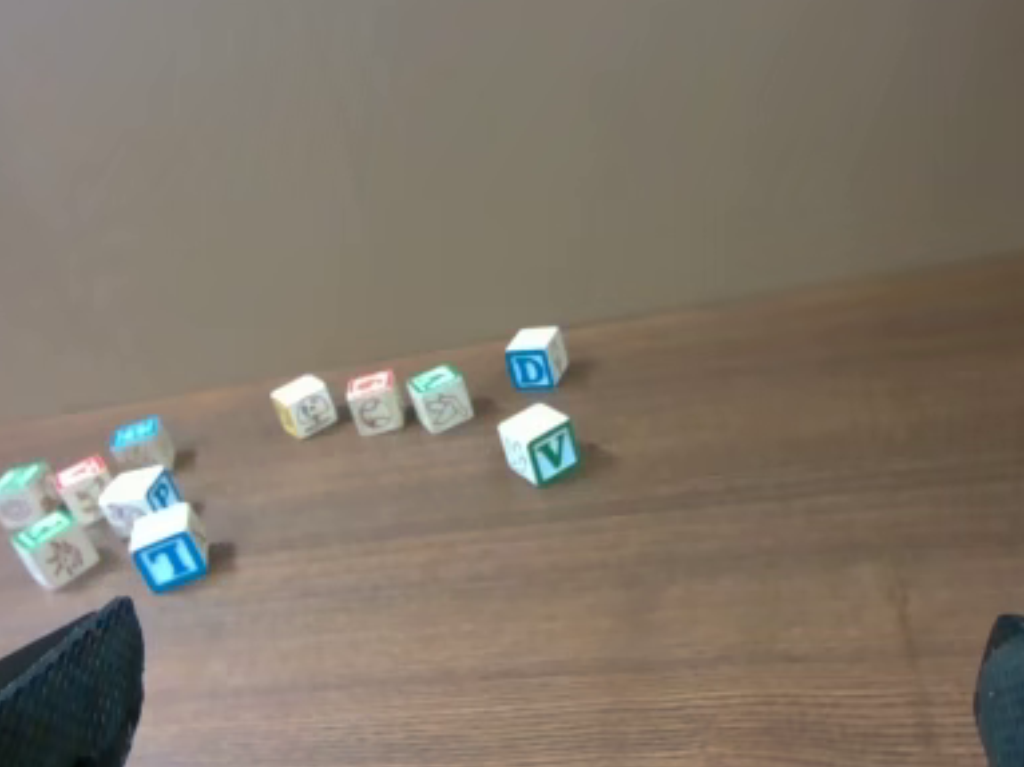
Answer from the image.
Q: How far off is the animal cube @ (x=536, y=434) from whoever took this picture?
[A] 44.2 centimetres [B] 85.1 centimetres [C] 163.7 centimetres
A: A
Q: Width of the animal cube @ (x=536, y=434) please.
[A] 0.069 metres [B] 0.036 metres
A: B
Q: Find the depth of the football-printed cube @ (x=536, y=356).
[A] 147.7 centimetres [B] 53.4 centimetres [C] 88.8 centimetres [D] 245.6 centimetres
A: B
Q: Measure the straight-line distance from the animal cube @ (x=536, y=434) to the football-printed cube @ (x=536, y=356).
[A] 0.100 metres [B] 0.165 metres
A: A
